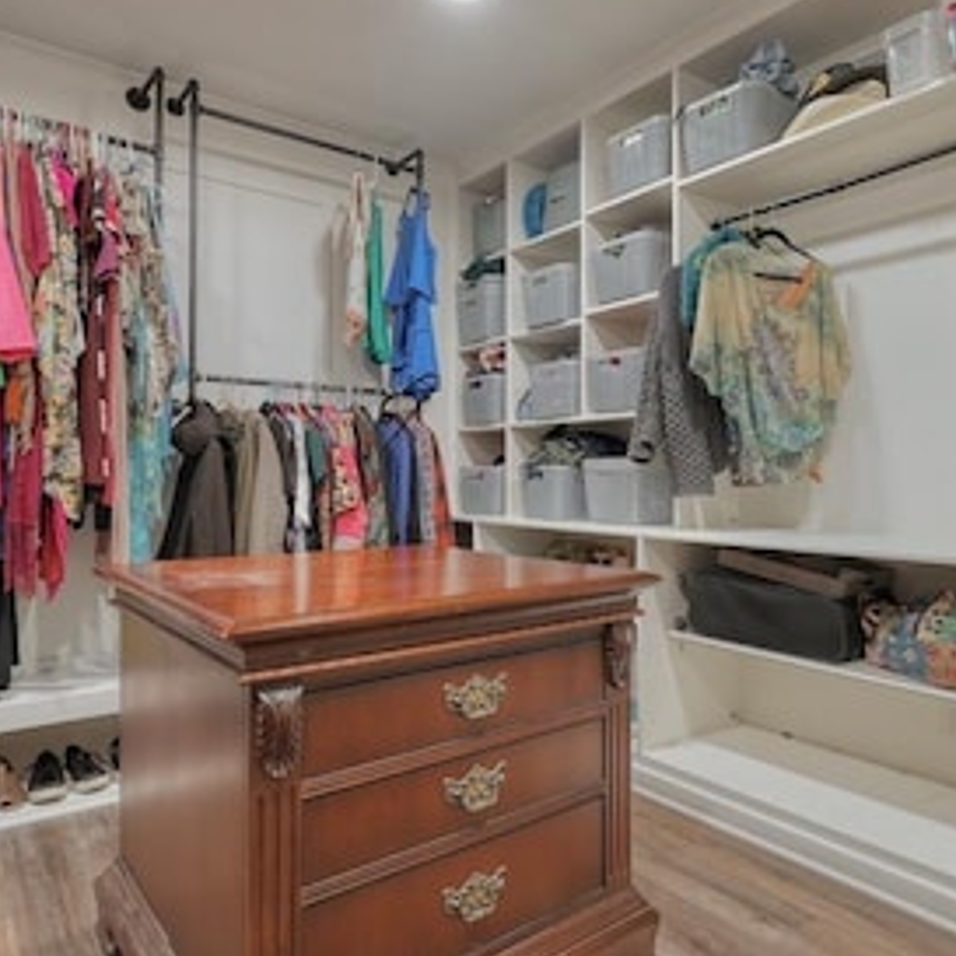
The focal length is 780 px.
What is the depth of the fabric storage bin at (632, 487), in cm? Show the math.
Edges: (583, 491), (671, 491)
True size ≈ 29.0 cm
Size in the image = 671 - 583 = 88 px
Distance = focal length × true size / size in the image = 780 × 29.0 / 88 = 257.0 cm
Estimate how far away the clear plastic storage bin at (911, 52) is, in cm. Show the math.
Edges: (916, 13), (916, 90)
True size ≈ 18.7 cm
Size in the image = 90 - 13 = 77 px
Distance = focal length × true size / size in the image = 780 × 18.7 / 77 = 189.4 cm
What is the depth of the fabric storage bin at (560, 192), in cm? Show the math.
Edges: (562, 164), (562, 228)
True size ≈ 24.3 cm
Size in the image = 228 - 164 = 64 px
Distance = focal length × true size / size in the image = 780 × 24.3 / 64 = 296.2 cm
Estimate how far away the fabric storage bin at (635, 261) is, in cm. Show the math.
Edges: (589, 261), (670, 261)
True size ≈ 26.8 cm
Size in the image = 670 - 589 = 81 px
Distance = focal length × true size / size in the image = 780 × 26.8 / 81 = 258.1 cm
